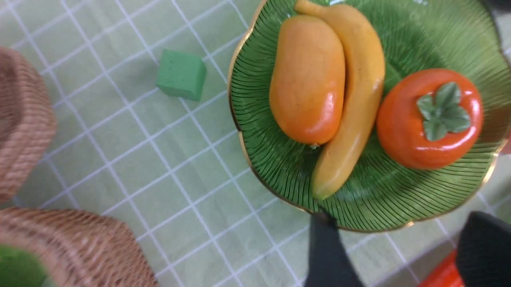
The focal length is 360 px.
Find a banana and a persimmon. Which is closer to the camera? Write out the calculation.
Banana: pixel (353, 29), depth ≈ 30.0 cm
Persimmon: pixel (430, 113), depth ≈ 27.1 cm
Depths: 27.1 < 30.0
Answer: persimmon
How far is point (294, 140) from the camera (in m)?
0.335
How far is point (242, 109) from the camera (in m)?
0.318
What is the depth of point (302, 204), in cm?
31.2
